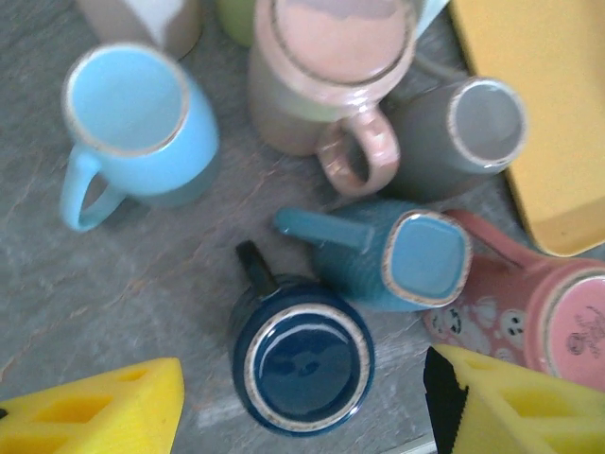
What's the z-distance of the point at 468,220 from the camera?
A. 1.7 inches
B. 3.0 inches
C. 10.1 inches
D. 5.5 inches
C

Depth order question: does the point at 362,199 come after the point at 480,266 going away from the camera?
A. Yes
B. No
A

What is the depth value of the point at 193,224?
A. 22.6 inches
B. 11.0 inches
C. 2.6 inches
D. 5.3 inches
B

